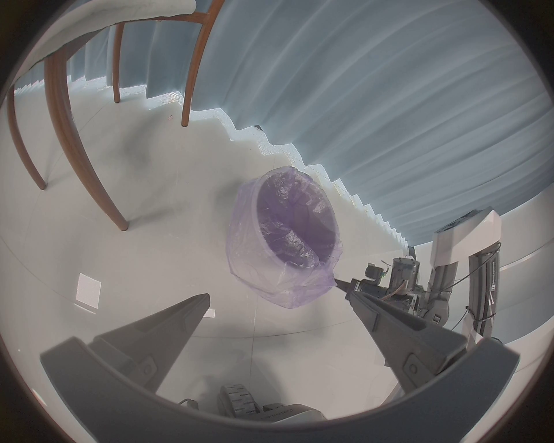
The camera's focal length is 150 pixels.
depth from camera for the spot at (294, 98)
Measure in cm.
about 45.0 centimetres
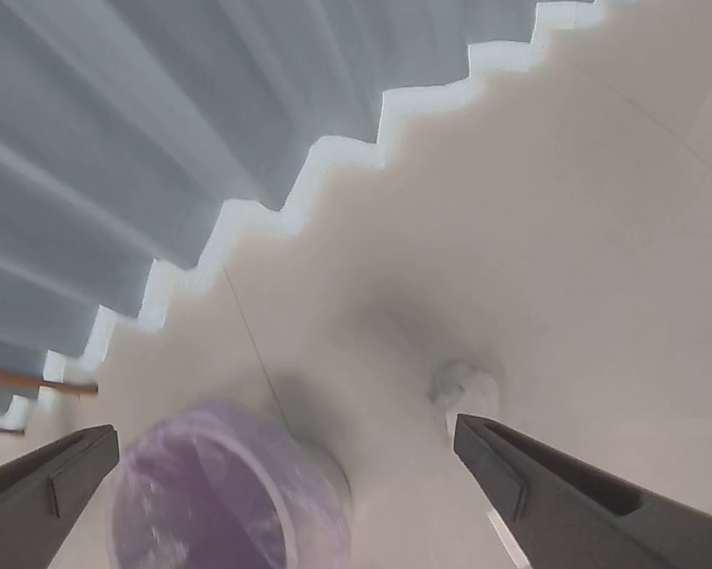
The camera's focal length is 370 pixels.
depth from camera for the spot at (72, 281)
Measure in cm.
about 50.4 centimetres
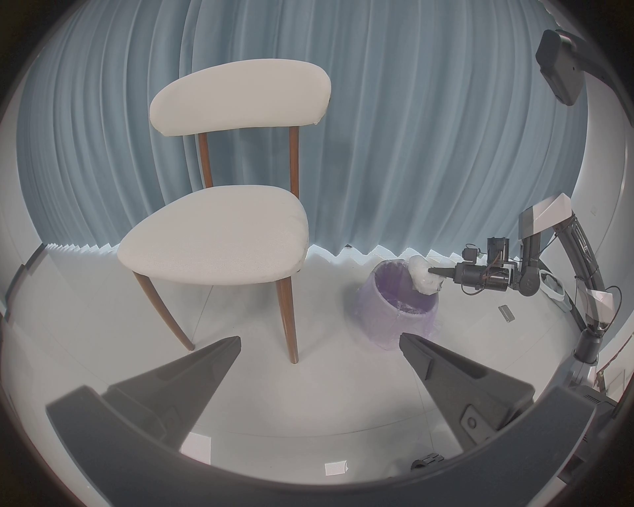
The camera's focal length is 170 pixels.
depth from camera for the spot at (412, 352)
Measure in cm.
about 7.7 centimetres
